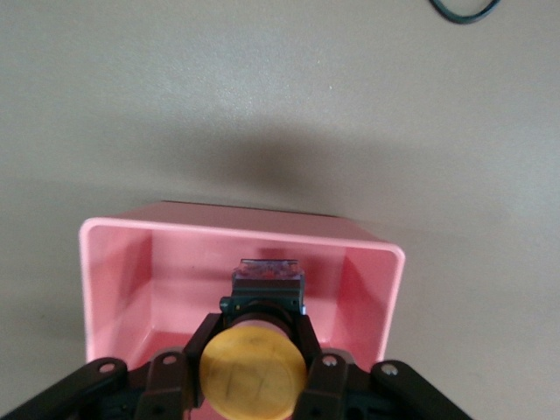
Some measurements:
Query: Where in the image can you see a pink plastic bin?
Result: (114,263)
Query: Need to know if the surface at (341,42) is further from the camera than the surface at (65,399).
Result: yes
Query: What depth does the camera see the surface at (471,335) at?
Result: 25.1 cm
